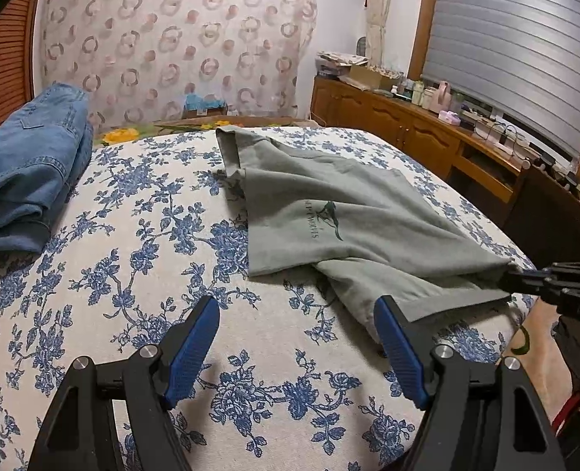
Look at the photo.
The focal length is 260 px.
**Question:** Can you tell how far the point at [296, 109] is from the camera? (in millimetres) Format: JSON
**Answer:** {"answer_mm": 2075}

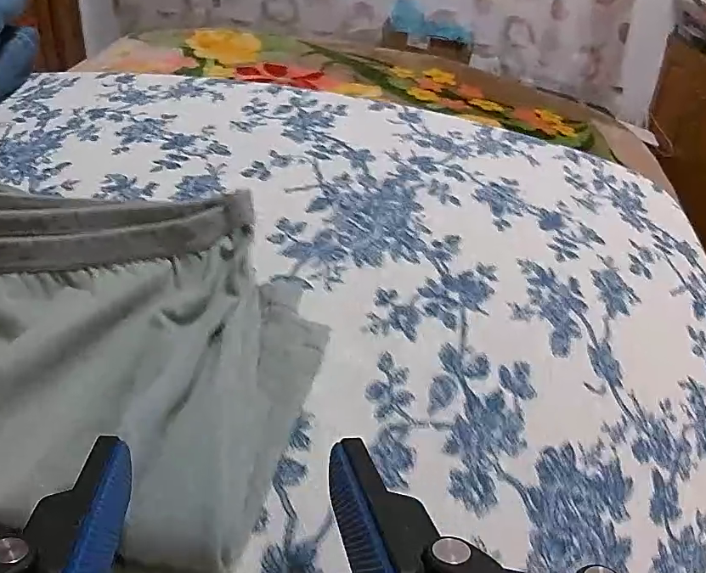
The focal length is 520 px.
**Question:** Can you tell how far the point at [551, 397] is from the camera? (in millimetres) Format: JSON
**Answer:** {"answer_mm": 197}

